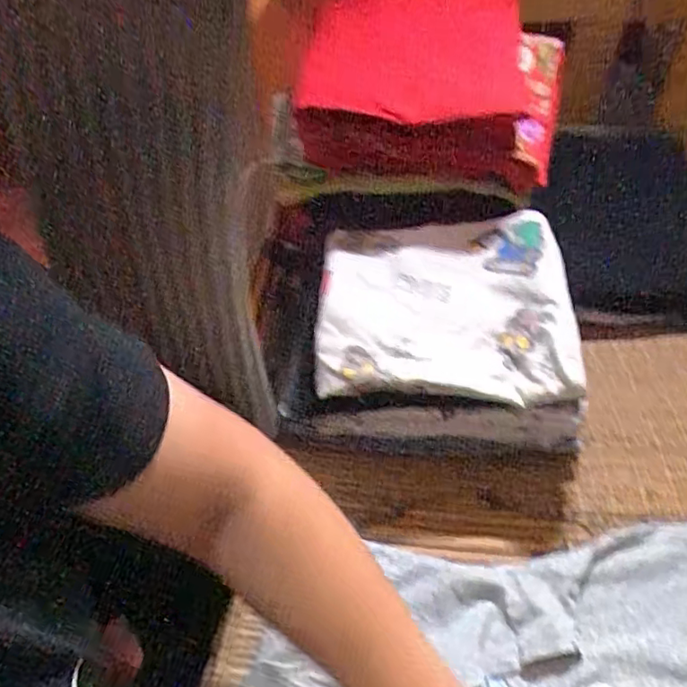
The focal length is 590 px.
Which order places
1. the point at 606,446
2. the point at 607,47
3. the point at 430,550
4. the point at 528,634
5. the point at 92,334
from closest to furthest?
the point at 92,334, the point at 528,634, the point at 430,550, the point at 606,446, the point at 607,47

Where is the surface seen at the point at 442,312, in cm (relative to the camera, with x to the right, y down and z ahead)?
(8.9, -2.8, 52.8)

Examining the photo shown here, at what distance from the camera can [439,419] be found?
19.83 inches

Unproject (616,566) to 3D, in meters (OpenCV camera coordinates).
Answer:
(0.223, 0.182, 0.479)

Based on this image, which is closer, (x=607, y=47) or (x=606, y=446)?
(x=606, y=446)

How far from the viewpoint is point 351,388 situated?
1.604 ft

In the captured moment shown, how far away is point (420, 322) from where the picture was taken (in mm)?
530

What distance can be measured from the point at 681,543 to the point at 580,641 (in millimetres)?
126

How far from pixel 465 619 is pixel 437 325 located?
240 millimetres

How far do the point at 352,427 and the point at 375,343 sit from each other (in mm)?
79

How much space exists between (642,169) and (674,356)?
19.7cm

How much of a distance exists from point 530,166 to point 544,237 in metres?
0.083

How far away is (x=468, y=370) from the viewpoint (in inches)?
19.19

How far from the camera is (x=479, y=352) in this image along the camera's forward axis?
0.505 metres

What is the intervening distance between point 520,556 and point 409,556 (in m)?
0.094

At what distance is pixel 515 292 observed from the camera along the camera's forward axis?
1.688ft

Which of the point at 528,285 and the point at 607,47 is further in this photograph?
the point at 607,47

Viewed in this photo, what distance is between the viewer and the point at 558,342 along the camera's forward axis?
1.584ft

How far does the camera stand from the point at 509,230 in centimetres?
54.4

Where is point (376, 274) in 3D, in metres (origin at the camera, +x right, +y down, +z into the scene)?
(0.030, -0.063, 0.540)

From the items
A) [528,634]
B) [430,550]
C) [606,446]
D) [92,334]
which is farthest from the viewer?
[606,446]

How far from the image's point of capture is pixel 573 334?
0.478 m

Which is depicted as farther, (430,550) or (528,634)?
(430,550)
